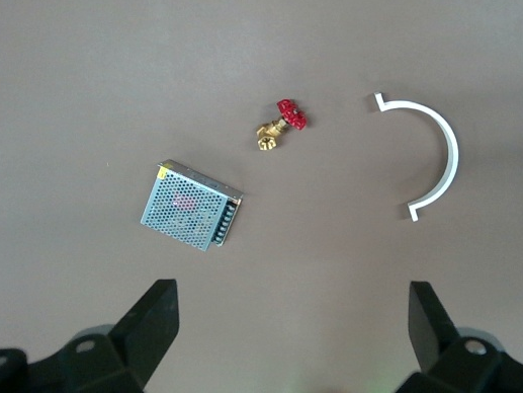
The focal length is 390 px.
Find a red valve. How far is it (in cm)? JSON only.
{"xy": [292, 114], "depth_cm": 54.1}
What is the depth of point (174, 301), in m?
0.15
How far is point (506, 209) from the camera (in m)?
0.60
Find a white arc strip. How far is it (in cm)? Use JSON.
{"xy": [443, 184], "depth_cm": 57.2}
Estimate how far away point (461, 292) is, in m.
0.63
